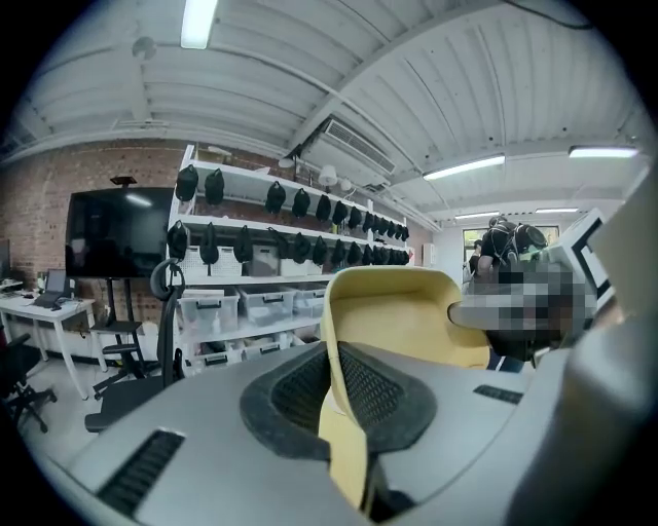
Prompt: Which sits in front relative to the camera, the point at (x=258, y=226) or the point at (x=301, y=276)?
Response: point at (x=258, y=226)

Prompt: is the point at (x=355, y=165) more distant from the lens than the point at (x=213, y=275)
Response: Yes.

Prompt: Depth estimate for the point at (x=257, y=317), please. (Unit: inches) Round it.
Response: 45

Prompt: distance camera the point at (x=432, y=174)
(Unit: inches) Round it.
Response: 73

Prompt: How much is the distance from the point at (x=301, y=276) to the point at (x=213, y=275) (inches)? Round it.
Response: 28

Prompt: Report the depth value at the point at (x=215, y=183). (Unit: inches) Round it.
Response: 34

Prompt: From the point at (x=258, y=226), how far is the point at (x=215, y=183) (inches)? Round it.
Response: 17

